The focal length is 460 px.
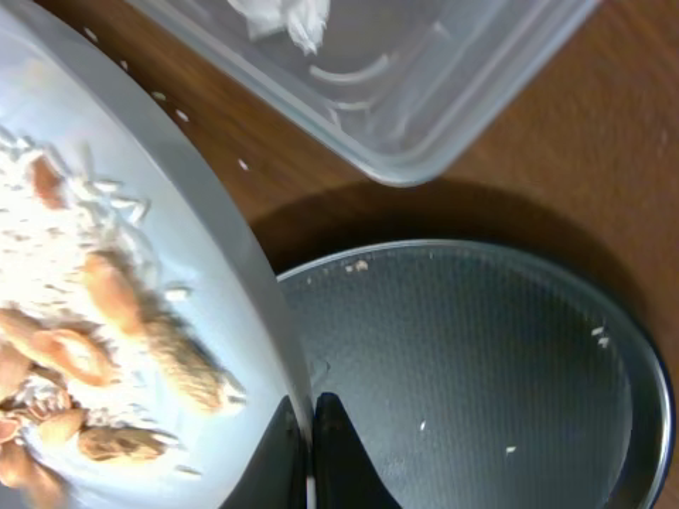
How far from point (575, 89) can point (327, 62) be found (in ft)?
0.438

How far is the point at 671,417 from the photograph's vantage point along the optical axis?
310 mm

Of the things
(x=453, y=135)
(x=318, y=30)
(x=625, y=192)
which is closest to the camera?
(x=453, y=135)

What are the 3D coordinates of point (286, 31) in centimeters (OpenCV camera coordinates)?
(-2.5, -10.5, 21.6)

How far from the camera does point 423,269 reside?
272 mm

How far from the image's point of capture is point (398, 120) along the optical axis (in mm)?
148

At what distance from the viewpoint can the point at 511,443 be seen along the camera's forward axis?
1.077 ft

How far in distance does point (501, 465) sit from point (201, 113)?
0.310 metres

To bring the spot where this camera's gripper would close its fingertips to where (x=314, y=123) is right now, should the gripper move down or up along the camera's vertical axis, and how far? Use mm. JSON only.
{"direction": "up", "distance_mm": 74}

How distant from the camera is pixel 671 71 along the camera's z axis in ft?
0.825

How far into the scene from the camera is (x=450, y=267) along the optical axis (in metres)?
0.274

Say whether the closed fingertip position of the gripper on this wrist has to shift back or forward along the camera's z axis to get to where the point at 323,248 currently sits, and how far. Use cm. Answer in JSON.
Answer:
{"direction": "forward", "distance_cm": 17.1}

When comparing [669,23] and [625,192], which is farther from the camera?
[625,192]

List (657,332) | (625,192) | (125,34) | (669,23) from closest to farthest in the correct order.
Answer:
(125,34), (669,23), (625,192), (657,332)

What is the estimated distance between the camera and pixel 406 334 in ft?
0.944

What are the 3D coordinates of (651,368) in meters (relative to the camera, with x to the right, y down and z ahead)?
(0.196, 0.072, 0.298)

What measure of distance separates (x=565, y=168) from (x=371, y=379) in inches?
6.70

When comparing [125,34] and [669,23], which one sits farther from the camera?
[669,23]

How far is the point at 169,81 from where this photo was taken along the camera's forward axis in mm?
225

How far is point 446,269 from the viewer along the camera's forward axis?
0.274 metres

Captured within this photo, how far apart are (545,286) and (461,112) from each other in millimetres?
175

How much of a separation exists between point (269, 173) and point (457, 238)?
110mm

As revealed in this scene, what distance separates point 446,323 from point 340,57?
16.6 cm

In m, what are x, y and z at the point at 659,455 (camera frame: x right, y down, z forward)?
(0.219, 0.138, 0.323)

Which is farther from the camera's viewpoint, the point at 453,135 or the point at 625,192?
the point at 625,192

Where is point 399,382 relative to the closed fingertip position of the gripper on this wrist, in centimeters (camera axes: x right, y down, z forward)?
(4.5, 4.9, 20.5)

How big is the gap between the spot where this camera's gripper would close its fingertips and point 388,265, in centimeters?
17.7
